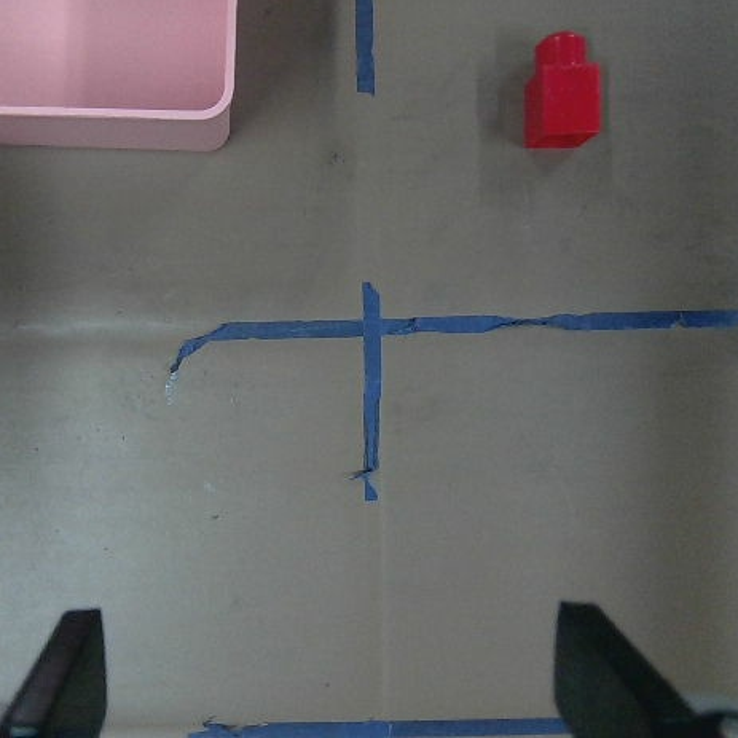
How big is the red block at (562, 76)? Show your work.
Real size ≈ 6.0 cm
Edge pixels: (562, 32), (562, 147)
Size in the image = 147 − 32 = 115 px
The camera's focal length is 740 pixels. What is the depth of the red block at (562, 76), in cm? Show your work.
Depth = focal length × real size ÷ size in the image = 740 × 6.0 ÷ 115 = 38.6 cm
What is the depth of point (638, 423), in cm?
43.2
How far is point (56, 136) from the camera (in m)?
0.387
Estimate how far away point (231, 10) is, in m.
0.349
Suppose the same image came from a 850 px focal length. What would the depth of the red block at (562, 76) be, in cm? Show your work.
Depth = focal length × real size ÷ size in the image = 850 × 6.0 ÷ 115 = 44.3 cm
